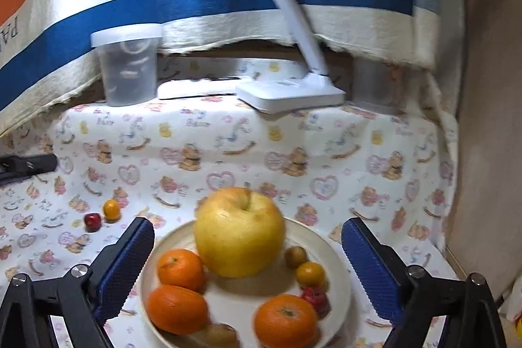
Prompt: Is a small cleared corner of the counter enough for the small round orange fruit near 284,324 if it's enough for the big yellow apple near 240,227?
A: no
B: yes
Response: B

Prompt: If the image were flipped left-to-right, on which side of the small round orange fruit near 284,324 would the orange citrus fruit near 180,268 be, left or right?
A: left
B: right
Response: B

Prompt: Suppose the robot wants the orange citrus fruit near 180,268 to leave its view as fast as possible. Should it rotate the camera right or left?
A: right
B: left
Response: A

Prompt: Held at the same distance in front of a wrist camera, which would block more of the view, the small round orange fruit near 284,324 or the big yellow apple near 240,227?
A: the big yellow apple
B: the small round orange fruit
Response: A

